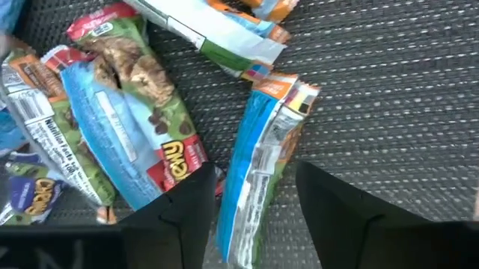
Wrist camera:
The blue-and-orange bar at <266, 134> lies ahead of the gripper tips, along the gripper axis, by 1 cm.
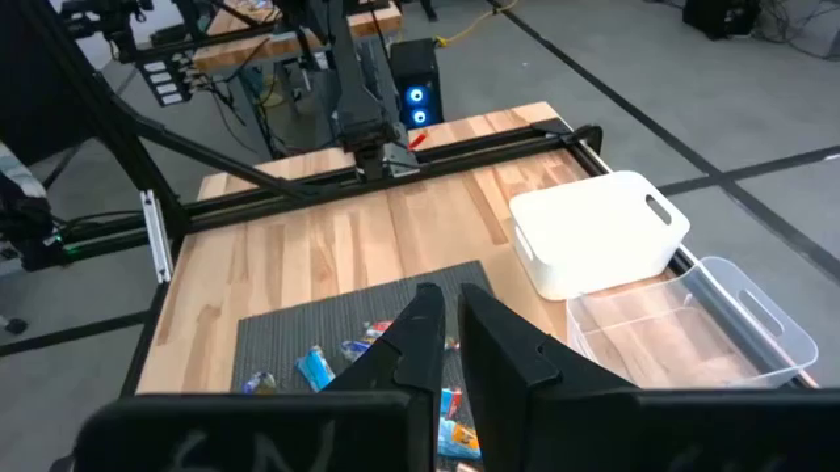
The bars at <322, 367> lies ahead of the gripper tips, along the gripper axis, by 33 cm.
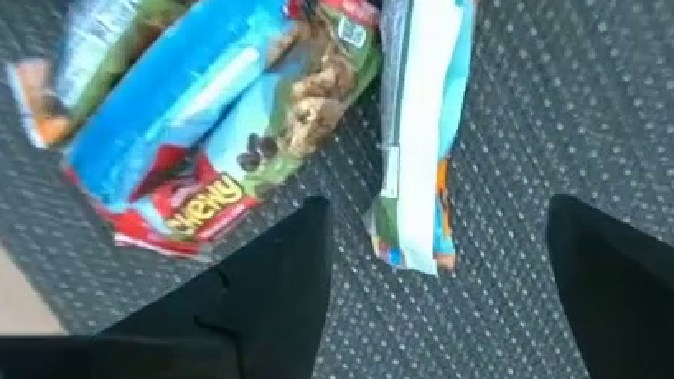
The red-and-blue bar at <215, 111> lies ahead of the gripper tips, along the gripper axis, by 9 cm.
